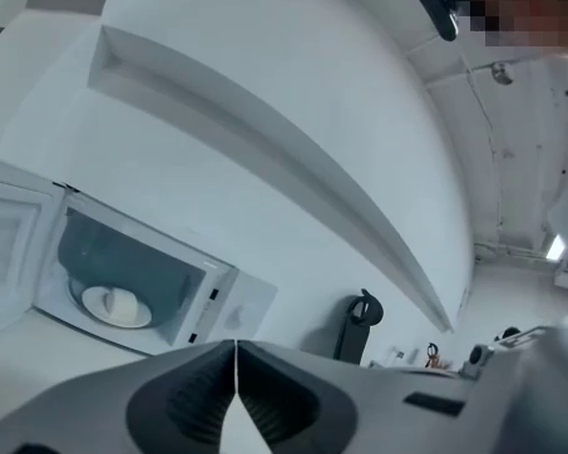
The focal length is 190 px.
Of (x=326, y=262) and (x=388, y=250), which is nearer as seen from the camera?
(x=326, y=262)

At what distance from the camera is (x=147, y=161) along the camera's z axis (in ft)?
1.555

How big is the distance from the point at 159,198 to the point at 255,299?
42.8 centimetres

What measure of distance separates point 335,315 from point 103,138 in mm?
1232

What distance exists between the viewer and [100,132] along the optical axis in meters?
0.386

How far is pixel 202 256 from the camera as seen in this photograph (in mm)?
312

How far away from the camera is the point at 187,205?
0.544 metres

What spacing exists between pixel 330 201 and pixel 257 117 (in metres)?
0.476

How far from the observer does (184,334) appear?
11.49 inches

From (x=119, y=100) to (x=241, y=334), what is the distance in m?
0.773

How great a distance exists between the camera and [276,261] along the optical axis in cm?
72.9

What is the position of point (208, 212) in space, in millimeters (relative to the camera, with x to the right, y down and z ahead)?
(-242, -51, 583)

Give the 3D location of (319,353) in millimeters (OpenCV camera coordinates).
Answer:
(214, 662, 899)

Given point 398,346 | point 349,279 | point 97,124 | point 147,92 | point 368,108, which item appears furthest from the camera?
point 398,346

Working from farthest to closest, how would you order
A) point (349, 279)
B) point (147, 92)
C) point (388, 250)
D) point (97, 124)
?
point (388, 250) > point (349, 279) > point (147, 92) > point (97, 124)

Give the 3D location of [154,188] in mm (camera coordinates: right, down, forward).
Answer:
(-386, -127, 488)

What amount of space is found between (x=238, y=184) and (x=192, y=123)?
0.265 meters

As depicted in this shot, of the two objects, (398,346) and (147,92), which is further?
(398,346)

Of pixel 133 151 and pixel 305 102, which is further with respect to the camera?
pixel 305 102

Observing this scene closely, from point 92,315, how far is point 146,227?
0.673 ft

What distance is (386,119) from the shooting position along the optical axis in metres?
0.872

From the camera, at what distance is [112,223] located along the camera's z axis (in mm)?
227

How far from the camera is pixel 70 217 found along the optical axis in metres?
0.229
